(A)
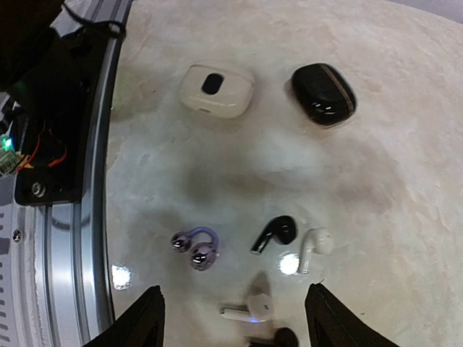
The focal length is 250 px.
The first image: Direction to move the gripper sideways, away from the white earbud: left.
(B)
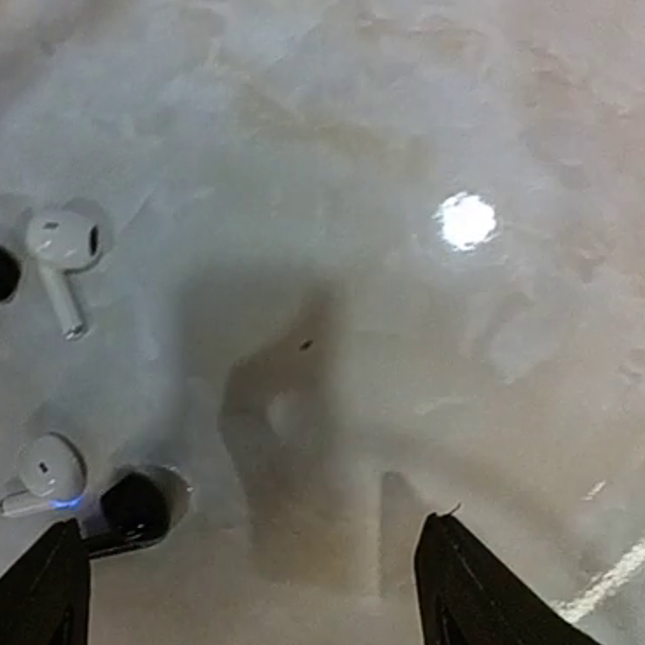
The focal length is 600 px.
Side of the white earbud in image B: left.
